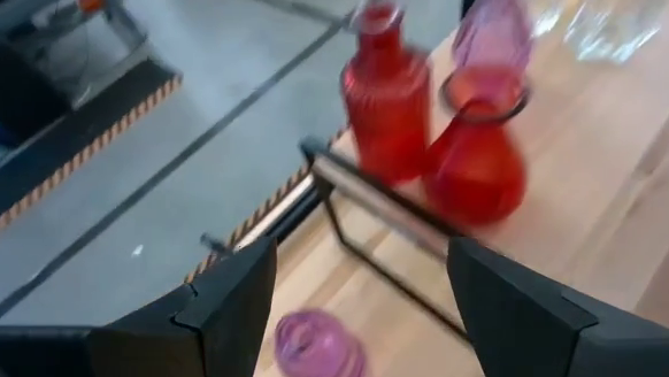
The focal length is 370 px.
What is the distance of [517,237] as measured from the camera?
0.244 metres

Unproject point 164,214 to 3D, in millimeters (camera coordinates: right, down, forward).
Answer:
(-749, 115, 1639)

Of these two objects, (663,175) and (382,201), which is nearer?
(382,201)

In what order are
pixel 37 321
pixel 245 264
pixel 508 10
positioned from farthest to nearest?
pixel 37 321 → pixel 508 10 → pixel 245 264

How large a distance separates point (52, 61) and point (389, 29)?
3.089 meters

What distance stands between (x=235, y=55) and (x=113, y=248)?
4.167 ft

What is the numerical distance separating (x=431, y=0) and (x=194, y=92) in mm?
1429

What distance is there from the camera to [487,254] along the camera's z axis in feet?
0.300

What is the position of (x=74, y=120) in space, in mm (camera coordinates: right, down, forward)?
(-1555, -408, 2200)

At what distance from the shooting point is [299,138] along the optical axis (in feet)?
5.623

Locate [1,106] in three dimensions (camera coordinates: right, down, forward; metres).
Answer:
(-1.860, -0.459, 2.055)

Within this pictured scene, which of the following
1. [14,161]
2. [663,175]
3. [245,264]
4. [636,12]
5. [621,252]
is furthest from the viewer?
[14,161]

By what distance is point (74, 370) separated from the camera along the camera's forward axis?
0.114ft

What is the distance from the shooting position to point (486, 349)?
0.281 ft

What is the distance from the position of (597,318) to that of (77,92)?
2910 millimetres

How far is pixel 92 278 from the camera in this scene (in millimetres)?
1535

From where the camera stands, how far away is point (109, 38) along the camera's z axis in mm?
2641

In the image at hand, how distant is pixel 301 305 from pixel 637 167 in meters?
0.319

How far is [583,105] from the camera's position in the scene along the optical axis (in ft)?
0.948

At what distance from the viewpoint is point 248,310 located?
0.263 ft

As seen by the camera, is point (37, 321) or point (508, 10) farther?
point (37, 321)

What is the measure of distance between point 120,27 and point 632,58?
3.184m

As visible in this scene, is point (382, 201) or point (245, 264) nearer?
point (245, 264)
